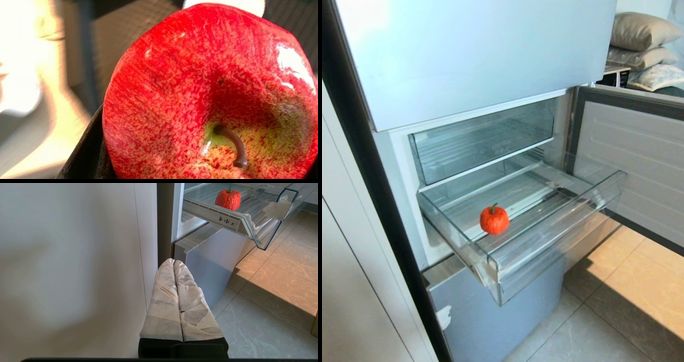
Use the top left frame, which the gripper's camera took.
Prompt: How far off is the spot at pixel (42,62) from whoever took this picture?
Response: 45.3 cm

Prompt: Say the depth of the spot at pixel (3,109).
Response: 35.0 cm

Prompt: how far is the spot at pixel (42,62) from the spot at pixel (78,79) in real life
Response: 12.1 cm

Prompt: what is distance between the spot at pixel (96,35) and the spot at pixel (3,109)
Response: 17.1 cm

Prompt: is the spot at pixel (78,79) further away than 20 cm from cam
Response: yes

